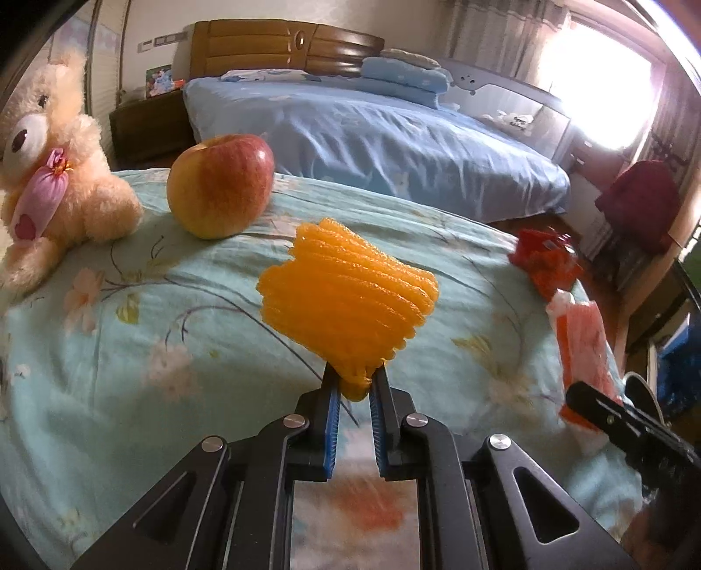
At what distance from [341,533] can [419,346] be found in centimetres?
11.1

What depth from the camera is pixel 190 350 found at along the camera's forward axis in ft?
0.41

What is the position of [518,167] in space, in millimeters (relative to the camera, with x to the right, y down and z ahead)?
(482, -397, 627)

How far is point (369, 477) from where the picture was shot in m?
0.10

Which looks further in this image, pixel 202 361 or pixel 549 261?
pixel 549 261

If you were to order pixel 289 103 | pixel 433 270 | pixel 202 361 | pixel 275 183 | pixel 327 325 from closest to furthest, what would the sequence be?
1. pixel 327 325
2. pixel 202 361
3. pixel 433 270
4. pixel 275 183
5. pixel 289 103

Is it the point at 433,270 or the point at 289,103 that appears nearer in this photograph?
the point at 433,270

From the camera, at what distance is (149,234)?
0.574 ft

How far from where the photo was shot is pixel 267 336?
14.2 centimetres

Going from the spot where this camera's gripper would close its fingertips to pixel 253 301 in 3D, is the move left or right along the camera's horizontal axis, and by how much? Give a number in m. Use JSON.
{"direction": "left", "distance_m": 0.061}

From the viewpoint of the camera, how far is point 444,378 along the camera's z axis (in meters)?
0.14

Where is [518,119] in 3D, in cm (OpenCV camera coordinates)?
(106.1, -118.0, 122.3)

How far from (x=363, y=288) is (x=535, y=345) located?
0.535 ft

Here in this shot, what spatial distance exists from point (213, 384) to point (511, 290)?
233 mm

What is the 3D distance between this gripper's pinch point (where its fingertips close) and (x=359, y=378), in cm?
4.1

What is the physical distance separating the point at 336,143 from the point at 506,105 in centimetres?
180.5

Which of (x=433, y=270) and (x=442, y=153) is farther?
(x=442, y=153)

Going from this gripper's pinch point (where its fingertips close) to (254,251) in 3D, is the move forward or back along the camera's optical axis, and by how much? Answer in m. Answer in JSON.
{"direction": "forward", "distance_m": 0.049}

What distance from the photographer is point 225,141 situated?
15.3 cm

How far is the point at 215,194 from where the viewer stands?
144mm

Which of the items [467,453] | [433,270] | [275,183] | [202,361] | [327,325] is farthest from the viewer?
[275,183]

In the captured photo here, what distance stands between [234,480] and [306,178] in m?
0.28

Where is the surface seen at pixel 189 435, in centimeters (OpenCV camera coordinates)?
(-7.7, 6.2, 9.7)

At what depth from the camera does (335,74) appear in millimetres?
1668

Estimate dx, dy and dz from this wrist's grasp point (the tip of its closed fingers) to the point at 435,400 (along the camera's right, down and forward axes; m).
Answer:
(0.043, 0.018, 0.004)

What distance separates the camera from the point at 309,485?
0.10 meters

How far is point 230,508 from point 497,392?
151 millimetres
